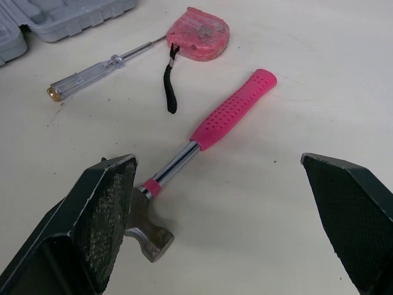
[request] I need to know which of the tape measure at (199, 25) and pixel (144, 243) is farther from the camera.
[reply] The tape measure at (199, 25), by depth.
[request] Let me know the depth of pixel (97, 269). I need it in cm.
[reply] Somewhere near 6.4 cm.
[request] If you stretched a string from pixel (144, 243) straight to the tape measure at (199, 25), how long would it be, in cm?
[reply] They're about 21.0 cm apart.
